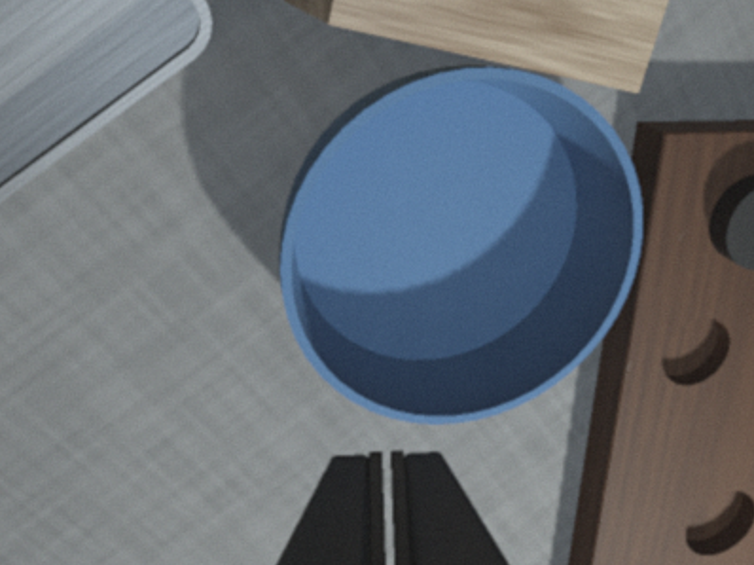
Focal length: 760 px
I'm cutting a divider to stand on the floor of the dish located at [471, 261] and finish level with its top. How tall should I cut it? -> 2.1 centimetres.
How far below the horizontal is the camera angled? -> 63°.
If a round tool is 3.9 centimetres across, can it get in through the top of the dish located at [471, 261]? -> Yep.
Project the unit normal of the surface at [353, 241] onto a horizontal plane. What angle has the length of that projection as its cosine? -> 90°.
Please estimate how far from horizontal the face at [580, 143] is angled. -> 79°.
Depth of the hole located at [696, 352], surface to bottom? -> 0.5 centimetres.
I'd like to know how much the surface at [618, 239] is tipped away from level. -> 84°.
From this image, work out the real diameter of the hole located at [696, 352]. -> 2.0 centimetres.
